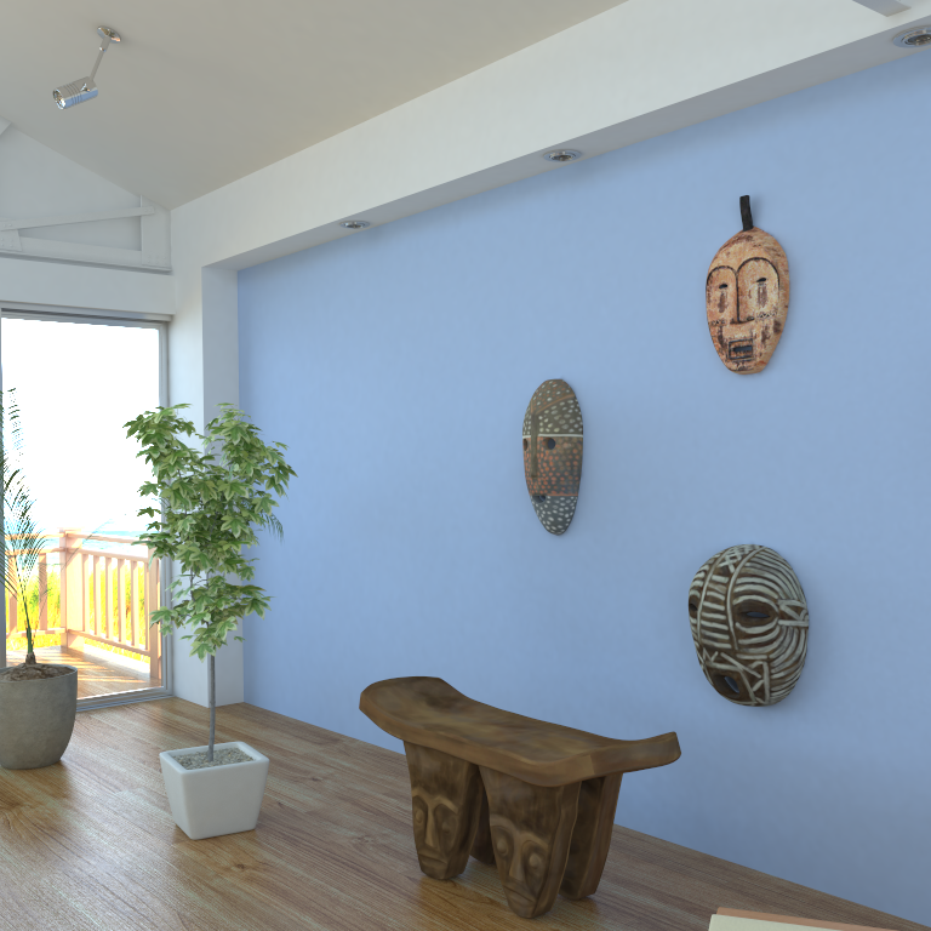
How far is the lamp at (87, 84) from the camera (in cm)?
413.3
